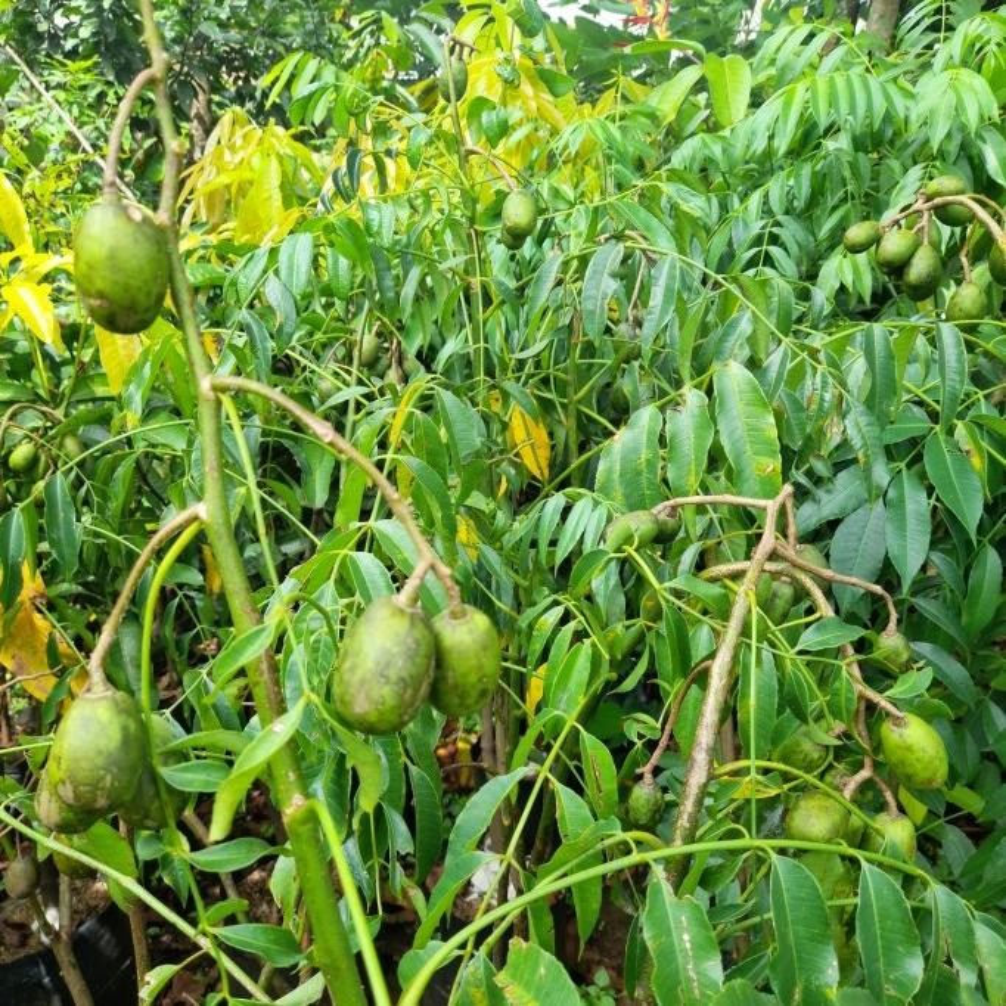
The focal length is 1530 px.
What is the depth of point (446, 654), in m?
0.707
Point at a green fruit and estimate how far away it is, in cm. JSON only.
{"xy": [384, 667], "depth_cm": 67.8}
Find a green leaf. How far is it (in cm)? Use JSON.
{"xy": [800, 937], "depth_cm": 78.9}
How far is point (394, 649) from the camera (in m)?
0.679
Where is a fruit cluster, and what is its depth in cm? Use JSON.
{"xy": [102, 764], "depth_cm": 68.8}
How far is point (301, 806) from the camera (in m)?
0.745
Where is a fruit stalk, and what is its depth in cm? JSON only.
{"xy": [357, 460], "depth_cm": 66.5}
